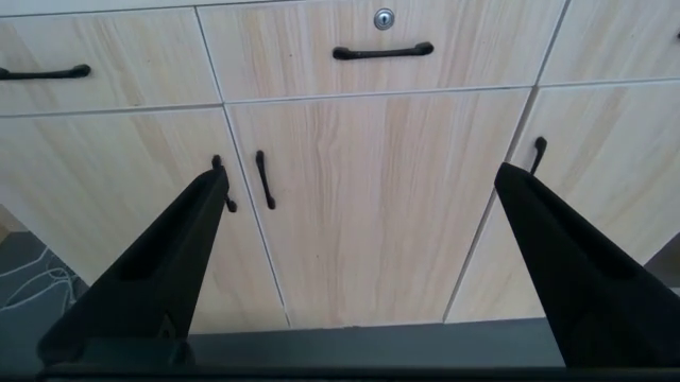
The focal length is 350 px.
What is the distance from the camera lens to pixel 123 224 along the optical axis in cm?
69.1

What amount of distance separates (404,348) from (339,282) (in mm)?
335

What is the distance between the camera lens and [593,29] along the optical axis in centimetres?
44.4

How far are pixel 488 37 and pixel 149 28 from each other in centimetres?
42.0

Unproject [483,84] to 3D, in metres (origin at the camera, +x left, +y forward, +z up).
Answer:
(-0.211, 0.494, 0.160)

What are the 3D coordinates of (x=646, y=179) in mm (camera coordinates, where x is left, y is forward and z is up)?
(-619, 683, 30)

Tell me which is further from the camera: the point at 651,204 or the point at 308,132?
the point at 651,204

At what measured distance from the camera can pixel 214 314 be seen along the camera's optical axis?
104.6 centimetres

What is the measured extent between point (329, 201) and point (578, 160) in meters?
0.467

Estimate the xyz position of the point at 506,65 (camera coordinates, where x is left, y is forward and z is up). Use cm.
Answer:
(-23.4, 47.5, 18.0)

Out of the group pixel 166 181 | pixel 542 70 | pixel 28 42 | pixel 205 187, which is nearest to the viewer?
pixel 205 187

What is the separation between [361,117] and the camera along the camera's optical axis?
52.0 cm

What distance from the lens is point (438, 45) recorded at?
443 millimetres

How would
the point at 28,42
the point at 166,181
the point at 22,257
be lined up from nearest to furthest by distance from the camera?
1. the point at 28,42
2. the point at 166,181
3. the point at 22,257

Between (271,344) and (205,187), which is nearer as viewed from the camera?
(205,187)

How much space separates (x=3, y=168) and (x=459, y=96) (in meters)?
0.740

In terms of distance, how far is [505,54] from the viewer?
0.462 metres

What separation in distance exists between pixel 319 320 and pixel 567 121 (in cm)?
88.4

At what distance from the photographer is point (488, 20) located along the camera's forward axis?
42.5 cm

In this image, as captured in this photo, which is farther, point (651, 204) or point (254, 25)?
point (651, 204)

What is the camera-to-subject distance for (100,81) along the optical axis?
44.9 centimetres

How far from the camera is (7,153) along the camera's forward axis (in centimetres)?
53.8

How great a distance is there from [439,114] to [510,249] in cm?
49.7
